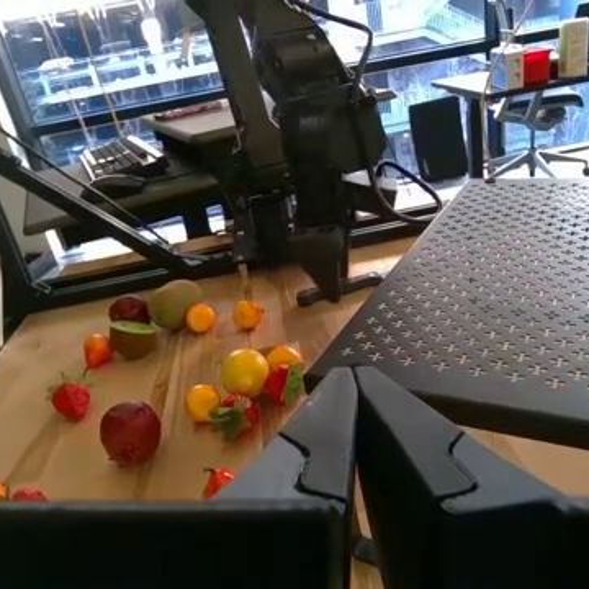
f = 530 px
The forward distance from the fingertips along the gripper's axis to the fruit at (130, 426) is 249 millimetres.
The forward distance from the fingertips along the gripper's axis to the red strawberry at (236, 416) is 265 millimetres.
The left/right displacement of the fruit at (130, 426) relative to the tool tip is 151 millimetres to the left.
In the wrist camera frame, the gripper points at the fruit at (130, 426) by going down.
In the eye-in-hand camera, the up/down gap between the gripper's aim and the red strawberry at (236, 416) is 181 millimetres down.
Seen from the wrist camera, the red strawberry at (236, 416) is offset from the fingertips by 71 millimetres to the left.
